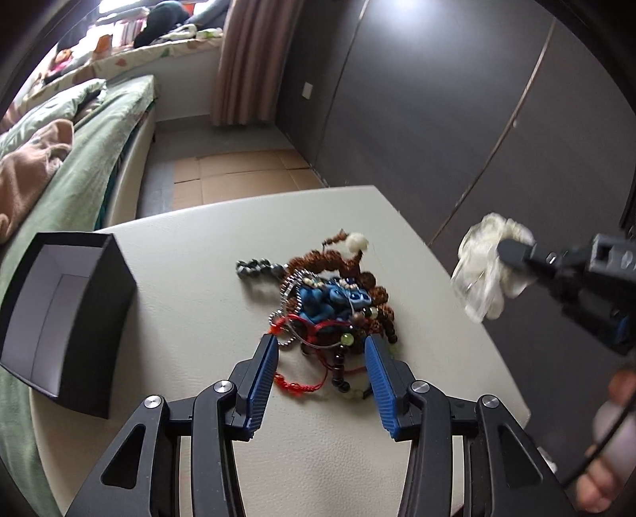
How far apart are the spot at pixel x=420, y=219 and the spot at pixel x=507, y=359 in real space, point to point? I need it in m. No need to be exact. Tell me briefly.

Around 0.47 metres.

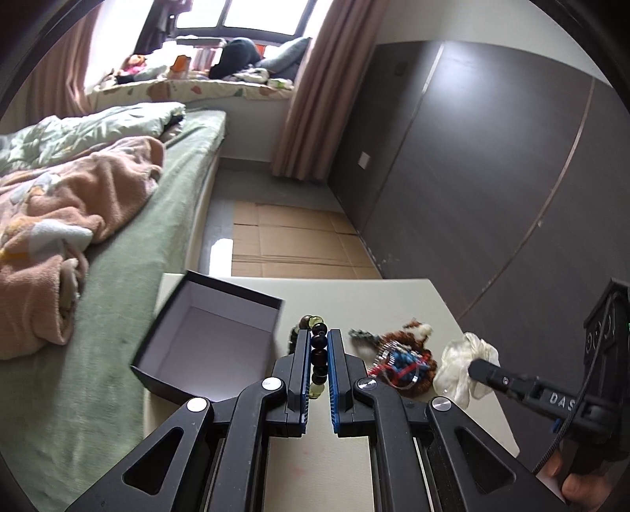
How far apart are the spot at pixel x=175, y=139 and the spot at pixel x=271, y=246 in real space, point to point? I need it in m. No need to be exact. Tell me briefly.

Around 0.62 metres.

